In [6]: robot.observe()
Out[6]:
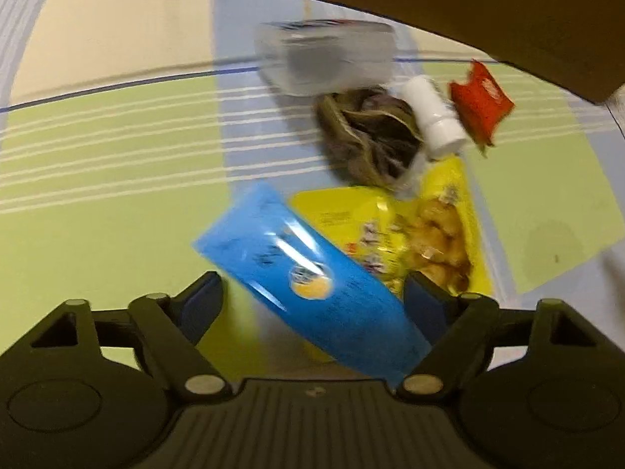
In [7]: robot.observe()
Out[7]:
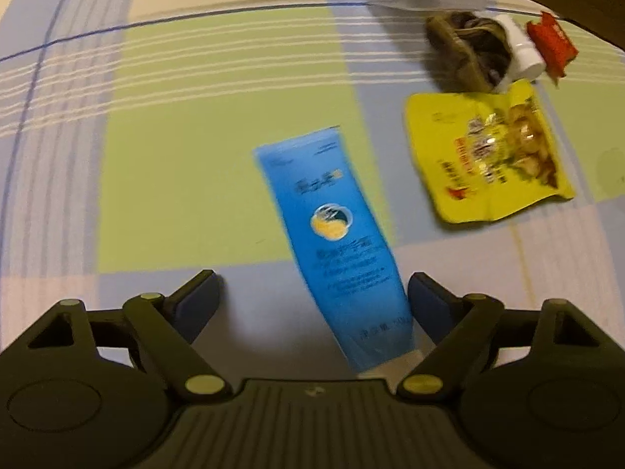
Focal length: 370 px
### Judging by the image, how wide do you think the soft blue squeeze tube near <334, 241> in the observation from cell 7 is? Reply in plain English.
Close to 41 millimeters.

